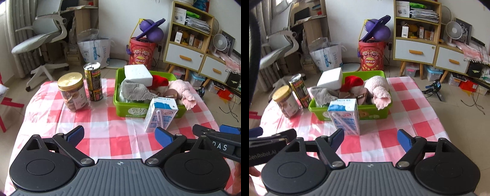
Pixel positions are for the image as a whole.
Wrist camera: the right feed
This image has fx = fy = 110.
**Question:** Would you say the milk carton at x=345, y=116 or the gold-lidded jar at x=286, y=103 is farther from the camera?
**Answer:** gold-lidded jar

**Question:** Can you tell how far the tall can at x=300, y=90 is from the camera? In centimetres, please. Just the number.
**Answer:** 34.3

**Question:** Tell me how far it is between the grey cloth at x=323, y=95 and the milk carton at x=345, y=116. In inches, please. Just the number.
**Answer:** 3.1

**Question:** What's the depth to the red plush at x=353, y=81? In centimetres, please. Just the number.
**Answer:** 32.2

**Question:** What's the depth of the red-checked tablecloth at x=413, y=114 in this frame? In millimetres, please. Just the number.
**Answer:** 349

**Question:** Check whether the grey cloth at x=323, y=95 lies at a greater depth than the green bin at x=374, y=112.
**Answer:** No.

